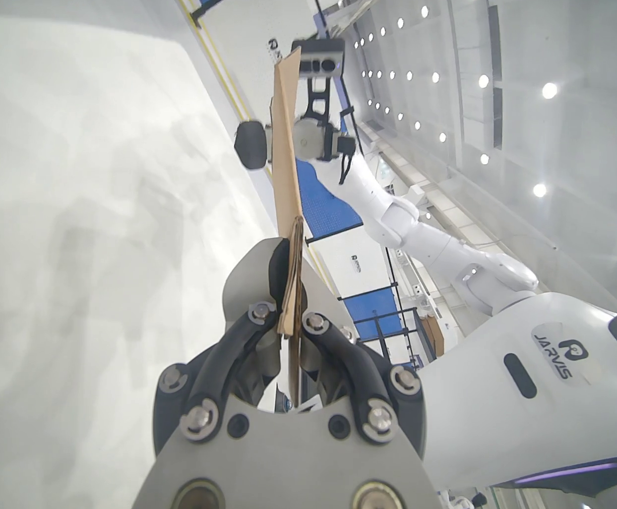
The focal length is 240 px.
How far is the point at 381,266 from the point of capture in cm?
389.9

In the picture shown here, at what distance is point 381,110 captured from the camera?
6.705 meters

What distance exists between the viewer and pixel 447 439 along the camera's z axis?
38.6 cm

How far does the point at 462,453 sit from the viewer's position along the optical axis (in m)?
0.366

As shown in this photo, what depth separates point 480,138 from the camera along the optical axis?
4.585 meters

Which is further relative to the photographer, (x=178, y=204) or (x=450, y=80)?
(x=450, y=80)

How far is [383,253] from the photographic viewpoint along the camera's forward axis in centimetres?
379.6

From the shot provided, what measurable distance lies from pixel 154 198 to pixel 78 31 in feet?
0.669

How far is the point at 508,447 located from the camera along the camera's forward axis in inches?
12.69

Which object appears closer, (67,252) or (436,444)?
(67,252)

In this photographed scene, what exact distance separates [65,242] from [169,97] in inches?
12.76

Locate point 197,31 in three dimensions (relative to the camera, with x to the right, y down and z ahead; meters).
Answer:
(-1.073, -2.169, 2.134)

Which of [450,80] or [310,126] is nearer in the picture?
[310,126]

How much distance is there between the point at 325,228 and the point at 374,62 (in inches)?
209.52

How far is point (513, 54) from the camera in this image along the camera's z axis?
3.325 m

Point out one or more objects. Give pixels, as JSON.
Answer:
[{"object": "carton", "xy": [288, 192]}]

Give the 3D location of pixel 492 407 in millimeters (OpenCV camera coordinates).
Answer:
(283, 234, 356)

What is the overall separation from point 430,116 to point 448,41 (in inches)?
60.50
